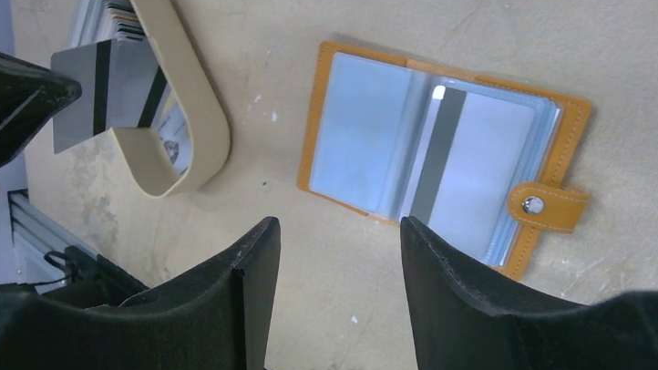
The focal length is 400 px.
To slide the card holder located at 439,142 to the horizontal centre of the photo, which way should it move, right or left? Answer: left
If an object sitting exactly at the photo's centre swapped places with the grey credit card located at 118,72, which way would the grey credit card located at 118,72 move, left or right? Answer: right
